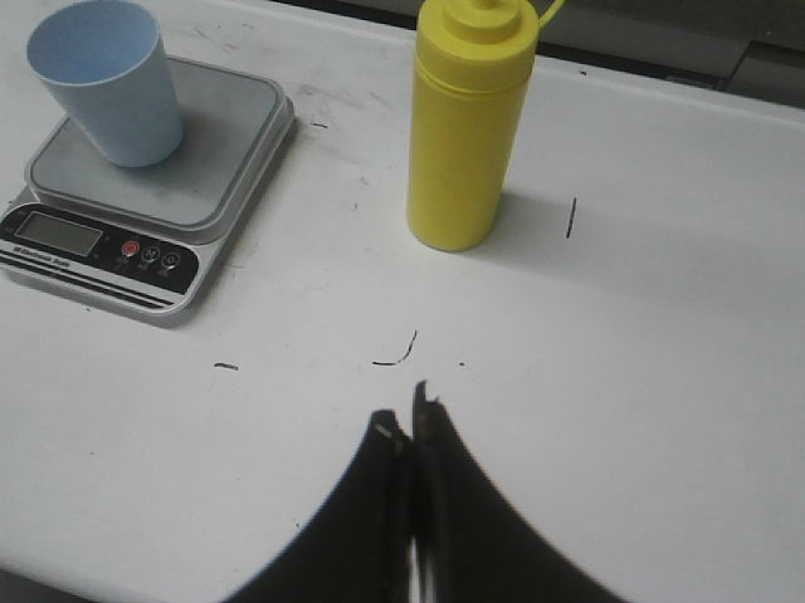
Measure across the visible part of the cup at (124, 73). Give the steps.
Actual size: about 6.8 cm
Endpoints: (71, 114), (163, 44)
Apparent size = sqrt((163 - 71)^2 + (114 - 44)^2) = 116 px
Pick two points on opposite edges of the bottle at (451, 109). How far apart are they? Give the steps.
Actual size: about 6.2 cm
Endpoints: (412, 97), (517, 130)
Apparent size = sqrt((517 - 412)^2 + (130 - 97)^2) = 110 px
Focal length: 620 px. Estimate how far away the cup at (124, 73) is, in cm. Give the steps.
Depth = focal length * actual size / apparent size = 620 * 6.8 / 116 = 36.3 cm
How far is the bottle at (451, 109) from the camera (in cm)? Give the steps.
Depth = focal length * actual size / apparent size = 620 * 6.2 / 110 = 34.9 cm
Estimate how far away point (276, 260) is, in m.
0.432
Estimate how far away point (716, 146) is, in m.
0.498
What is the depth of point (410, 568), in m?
0.102
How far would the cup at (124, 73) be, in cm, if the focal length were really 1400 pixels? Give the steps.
Depth = focal length * actual size / apparent size = 1400 * 6.8 / 116 = 82.1 cm
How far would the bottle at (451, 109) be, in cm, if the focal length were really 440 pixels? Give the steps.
Depth = focal length * actual size / apparent size = 440 * 6.2 / 110 = 24.8 cm
